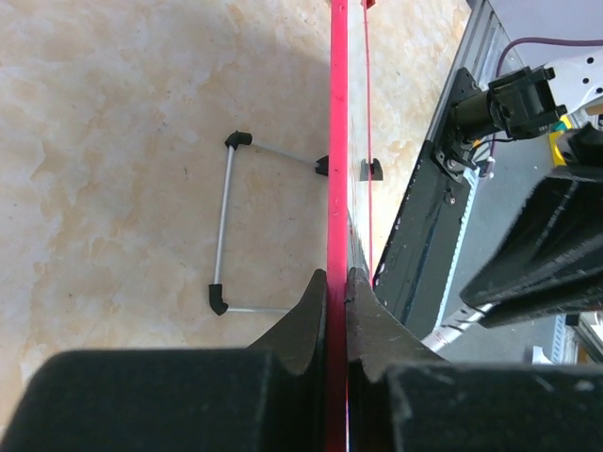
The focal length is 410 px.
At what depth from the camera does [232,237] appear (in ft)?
1.16

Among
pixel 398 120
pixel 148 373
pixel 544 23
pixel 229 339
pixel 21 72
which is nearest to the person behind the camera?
pixel 148 373

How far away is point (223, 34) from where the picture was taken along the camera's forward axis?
37.3cm

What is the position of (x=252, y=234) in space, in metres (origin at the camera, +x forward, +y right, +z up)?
(0.364, -0.043, -0.008)

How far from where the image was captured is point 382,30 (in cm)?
52.4

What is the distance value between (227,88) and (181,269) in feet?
0.54

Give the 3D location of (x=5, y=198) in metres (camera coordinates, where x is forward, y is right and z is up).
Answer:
(0.264, -0.180, 0.017)

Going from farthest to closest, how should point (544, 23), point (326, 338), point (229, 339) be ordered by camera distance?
point (544, 23), point (229, 339), point (326, 338)

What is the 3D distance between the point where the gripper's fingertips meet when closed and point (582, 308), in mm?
119

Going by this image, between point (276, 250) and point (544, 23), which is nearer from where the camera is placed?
point (276, 250)

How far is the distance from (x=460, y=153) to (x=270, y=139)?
0.32 metres

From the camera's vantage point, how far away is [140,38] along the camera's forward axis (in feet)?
1.07

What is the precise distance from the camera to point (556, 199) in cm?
19.4

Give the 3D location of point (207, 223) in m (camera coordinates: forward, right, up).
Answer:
(0.341, -0.076, 0.002)

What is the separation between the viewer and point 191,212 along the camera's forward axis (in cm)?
33.4

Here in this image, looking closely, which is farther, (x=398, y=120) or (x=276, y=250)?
(x=398, y=120)

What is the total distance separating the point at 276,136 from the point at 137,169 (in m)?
0.14

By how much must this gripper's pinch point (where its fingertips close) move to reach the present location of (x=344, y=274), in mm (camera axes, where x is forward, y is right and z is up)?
(-21, 0, 4)

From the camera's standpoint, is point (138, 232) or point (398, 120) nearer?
point (138, 232)

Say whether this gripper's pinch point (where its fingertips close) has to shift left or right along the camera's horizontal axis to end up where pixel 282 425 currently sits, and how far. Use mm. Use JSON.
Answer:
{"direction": "left", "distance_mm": 16}

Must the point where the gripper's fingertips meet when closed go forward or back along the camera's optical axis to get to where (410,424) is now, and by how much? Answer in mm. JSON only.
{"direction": "back", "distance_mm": 118}

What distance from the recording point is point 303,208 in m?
0.40

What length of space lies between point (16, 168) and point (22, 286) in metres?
0.07

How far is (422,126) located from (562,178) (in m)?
0.38

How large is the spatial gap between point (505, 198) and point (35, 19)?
26.01 inches

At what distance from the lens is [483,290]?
0.635 ft

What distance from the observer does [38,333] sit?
0.868 ft
